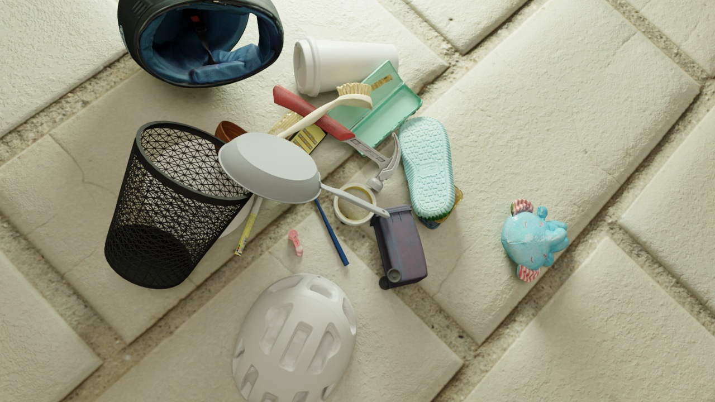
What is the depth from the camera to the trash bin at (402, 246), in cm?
107.6
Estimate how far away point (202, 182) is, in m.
1.063
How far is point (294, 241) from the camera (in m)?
1.065
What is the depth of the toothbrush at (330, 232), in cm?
110.6
